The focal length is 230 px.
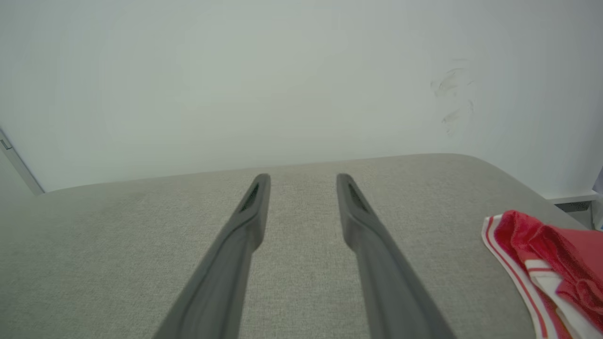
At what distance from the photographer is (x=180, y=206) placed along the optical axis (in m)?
0.39

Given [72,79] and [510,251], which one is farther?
[72,79]

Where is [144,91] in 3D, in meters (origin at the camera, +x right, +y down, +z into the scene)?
(-0.432, -0.208, 0.627)

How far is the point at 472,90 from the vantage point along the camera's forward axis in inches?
23.09

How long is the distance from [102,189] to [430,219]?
660mm

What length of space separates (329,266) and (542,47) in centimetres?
74.9

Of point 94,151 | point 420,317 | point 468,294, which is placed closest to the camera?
point 420,317

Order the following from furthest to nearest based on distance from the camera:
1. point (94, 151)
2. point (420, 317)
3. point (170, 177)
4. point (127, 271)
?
point (94, 151) > point (170, 177) > point (127, 271) > point (420, 317)

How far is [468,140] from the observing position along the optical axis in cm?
64.3

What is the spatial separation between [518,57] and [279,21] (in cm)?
59.6

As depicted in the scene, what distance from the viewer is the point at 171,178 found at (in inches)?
20.57

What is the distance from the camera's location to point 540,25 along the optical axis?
1.690 feet

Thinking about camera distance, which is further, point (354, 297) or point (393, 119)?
point (393, 119)

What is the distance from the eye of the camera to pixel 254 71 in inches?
23.27

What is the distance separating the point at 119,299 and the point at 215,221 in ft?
0.45

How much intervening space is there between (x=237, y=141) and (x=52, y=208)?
42.7cm

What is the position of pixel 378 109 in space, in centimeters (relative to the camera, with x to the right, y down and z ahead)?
(20.8, -15.3, 61.7)

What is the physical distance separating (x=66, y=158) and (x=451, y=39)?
119.8 centimetres

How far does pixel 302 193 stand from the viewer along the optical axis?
1.246 ft

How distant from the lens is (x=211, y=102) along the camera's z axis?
630mm

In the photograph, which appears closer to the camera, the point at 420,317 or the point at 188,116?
the point at 420,317

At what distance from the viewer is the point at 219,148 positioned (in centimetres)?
68.5

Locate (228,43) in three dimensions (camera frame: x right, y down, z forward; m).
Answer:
(-0.179, -0.304, 0.565)
